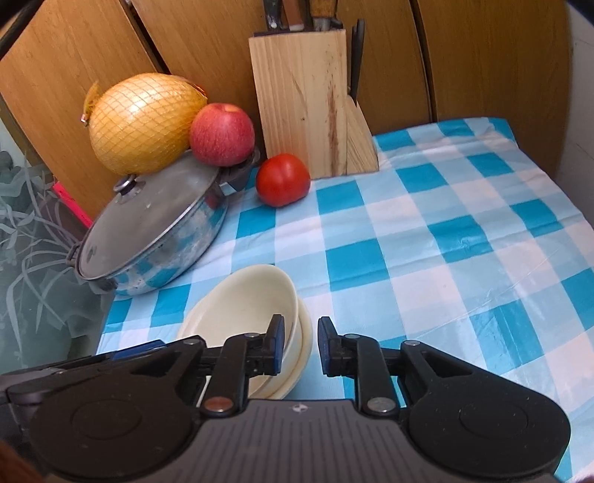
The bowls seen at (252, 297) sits 18.5 cm from the camera.
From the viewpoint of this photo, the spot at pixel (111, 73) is 29.8 cm away.
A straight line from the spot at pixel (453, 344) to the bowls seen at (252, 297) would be 15.7 cm long.
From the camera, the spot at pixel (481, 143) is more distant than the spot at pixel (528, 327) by 16.9 cm.
